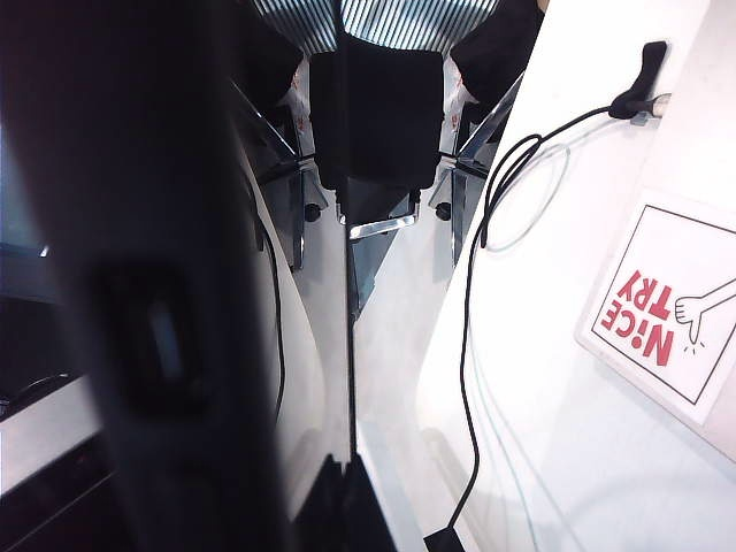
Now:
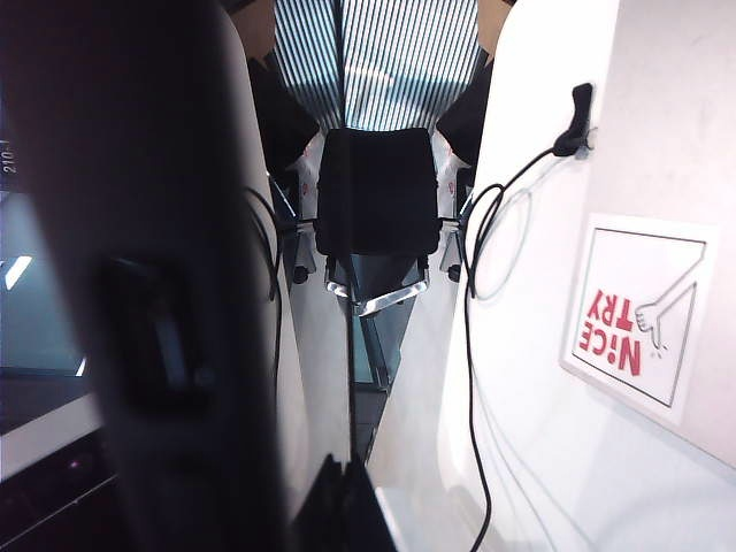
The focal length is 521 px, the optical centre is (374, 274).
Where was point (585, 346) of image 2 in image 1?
[608, 325]
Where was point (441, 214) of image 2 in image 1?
[440, 148]
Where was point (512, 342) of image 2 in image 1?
[519, 302]
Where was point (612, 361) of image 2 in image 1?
[637, 346]
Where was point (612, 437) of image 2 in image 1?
[614, 417]
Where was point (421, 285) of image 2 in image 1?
[409, 219]
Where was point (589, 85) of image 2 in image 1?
[664, 44]
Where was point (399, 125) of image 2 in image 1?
[411, 45]
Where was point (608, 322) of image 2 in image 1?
[641, 306]
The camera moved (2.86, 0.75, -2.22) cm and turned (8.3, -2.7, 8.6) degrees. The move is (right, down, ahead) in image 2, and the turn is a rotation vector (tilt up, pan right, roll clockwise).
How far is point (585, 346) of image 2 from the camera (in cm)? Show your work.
Same point in image 1: (608, 325)
Lens distortion: small
Corrected for the turn = (608, 325) rotated by (-8.3, 2.7, -8.6) degrees = (654, 365)
Shift in x = 654 - 585 = 69 px
Pixels from centre = 654 - 374 = 280 px
Depth = (focal length * move right - pixels from centre * move ahead) / shift = (521 * 2.86 - 280 * (-2.22)) / 69 = (1490.06 - (-621.6)) / 69 = 2111.66 / 69 = 30.6 cm
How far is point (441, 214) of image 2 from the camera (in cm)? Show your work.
Same point in image 1: (440, 148)
Lens distortion: small
Corrected for the turn = (440, 148) rotated by (-8.3, 2.7, -8.6) degrees = (449, 215)
Shift in x = 449 - 441 = 8 px, too small to triangulate
Estimated depth ~ 182.9 cm
